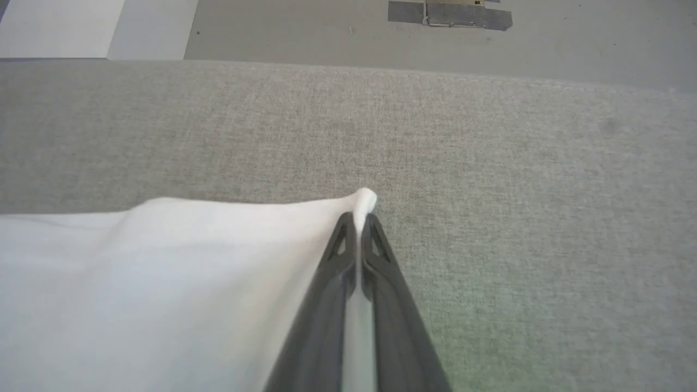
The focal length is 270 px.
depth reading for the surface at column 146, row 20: 43.6 centimeters
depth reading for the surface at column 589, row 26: 53.8 centimeters
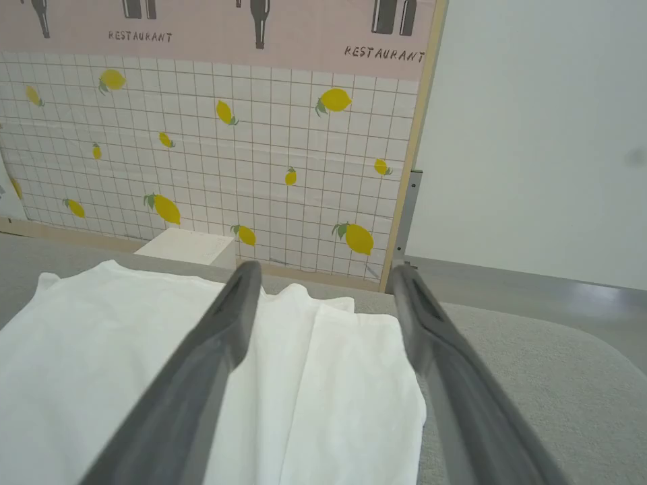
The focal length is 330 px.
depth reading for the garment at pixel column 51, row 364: 29.2 centimeters
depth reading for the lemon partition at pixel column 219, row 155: 89.9 centimeters
